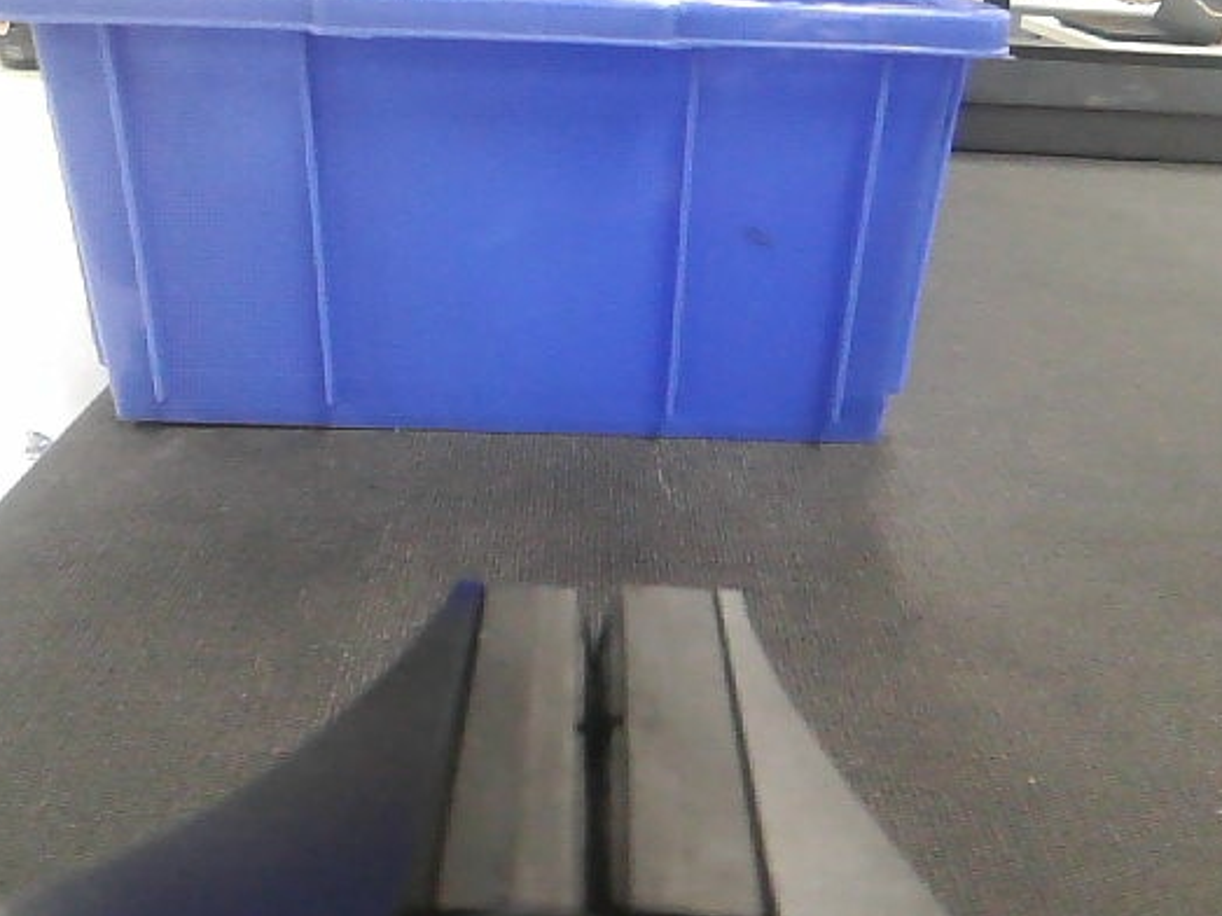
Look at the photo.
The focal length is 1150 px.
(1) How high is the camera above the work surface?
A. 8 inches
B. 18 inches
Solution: A
